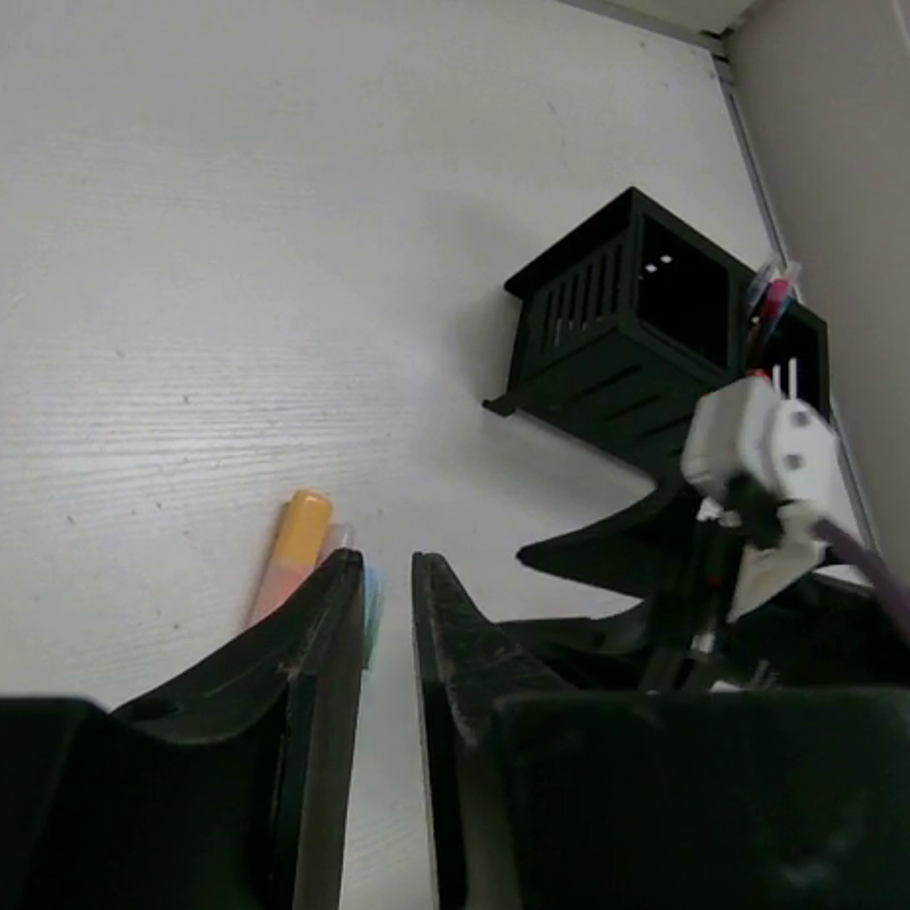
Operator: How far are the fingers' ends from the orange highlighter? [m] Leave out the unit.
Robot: 0.27
